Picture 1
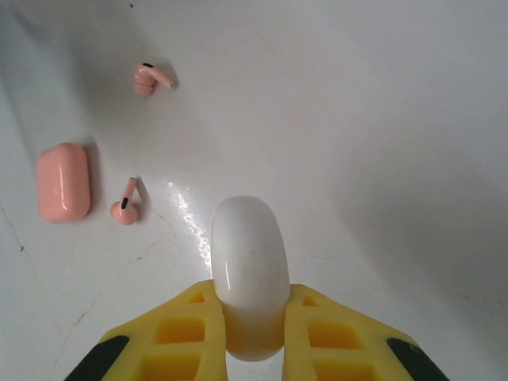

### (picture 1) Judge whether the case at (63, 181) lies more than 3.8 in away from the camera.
Yes.

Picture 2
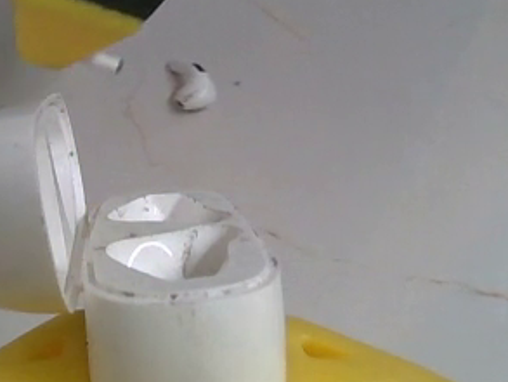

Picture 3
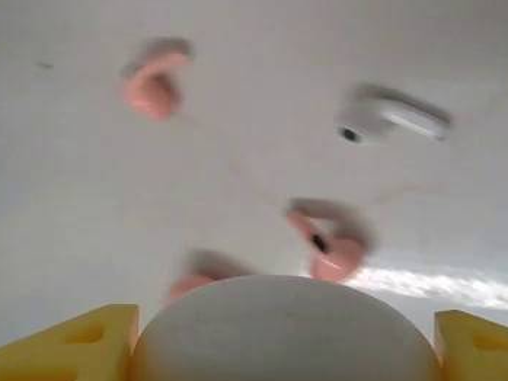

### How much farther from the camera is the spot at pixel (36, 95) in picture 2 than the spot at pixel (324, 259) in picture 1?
4 in.

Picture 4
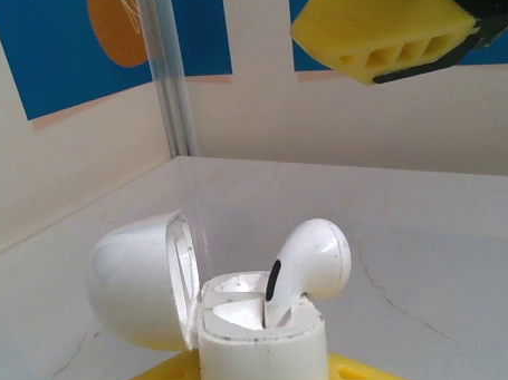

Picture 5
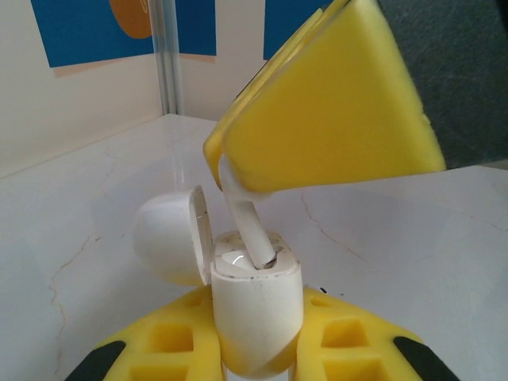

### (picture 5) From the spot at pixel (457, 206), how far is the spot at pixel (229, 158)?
17 in.

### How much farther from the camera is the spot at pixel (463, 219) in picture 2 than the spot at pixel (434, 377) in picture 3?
7 in.

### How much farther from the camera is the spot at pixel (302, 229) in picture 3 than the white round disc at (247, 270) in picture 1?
5 in.

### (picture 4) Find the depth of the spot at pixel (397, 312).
13 in.

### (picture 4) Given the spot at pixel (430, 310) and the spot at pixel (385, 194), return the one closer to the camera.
The spot at pixel (430, 310).

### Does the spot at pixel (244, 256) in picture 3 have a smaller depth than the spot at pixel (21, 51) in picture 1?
Yes.

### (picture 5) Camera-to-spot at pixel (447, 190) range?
17 in.

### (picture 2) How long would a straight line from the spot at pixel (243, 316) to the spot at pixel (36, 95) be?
9 in.

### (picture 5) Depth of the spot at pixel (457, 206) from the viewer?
16 in.

